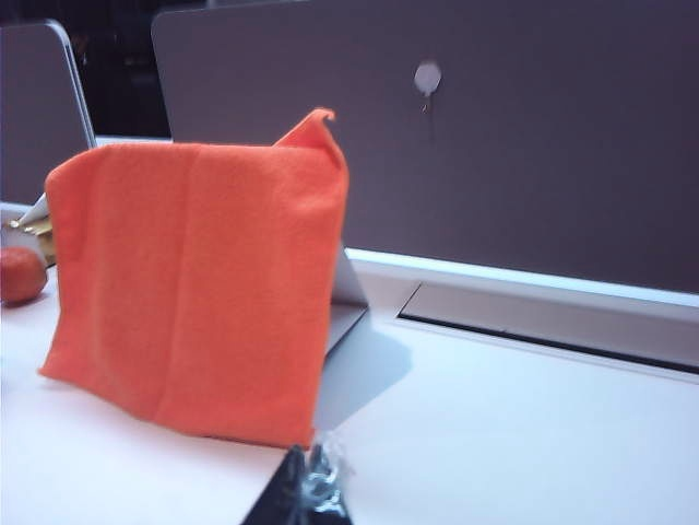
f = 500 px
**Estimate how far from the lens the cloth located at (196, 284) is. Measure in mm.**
424 millimetres

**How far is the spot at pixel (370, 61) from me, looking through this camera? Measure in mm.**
602 millimetres

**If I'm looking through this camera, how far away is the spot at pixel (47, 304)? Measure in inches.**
25.7 inches

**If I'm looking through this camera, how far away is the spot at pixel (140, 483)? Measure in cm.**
37.4 centimetres

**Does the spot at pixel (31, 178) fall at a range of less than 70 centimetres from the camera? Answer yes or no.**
No

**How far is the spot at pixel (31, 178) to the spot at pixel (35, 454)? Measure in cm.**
72.8 centimetres

